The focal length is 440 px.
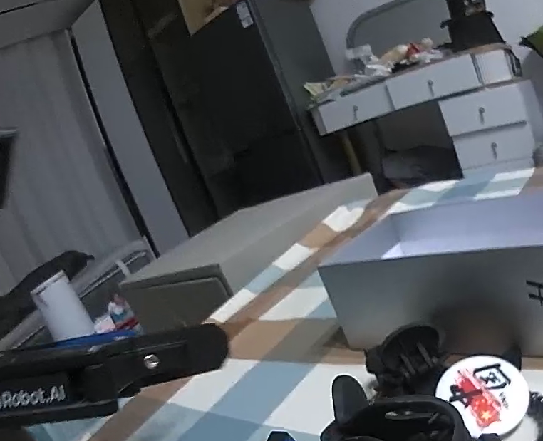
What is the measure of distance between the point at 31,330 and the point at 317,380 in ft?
5.681

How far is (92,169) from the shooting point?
11.237 feet

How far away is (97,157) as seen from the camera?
340.7cm

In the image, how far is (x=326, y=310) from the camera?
0.380m

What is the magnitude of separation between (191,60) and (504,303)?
2.574 m

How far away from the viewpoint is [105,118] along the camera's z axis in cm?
326.9

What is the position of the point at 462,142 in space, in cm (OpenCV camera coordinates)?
(75.9, -35.2, 168.1)

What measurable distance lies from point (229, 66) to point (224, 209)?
93.9 centimetres

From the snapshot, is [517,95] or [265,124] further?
[265,124]

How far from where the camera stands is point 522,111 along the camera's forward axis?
1478 mm

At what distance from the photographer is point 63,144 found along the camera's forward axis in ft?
10.900

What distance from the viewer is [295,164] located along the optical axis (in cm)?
225.1

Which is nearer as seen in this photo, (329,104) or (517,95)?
(517,95)

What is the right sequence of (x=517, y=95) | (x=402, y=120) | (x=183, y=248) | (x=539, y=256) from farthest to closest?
(x=402, y=120), (x=517, y=95), (x=183, y=248), (x=539, y=256)

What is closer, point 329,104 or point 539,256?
point 539,256

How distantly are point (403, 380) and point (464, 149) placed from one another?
1.700 m

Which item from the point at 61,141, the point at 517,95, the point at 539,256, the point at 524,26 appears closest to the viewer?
the point at 539,256

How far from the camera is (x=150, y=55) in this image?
2.755 metres

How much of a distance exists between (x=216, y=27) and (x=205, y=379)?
2247 millimetres

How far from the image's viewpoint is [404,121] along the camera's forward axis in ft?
7.420

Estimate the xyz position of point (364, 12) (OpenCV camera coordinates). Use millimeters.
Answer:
(425, -1169, 2206)

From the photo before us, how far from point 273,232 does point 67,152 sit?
327.3 cm

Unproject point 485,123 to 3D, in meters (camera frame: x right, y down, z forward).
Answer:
(0.818, -0.425, 1.590)
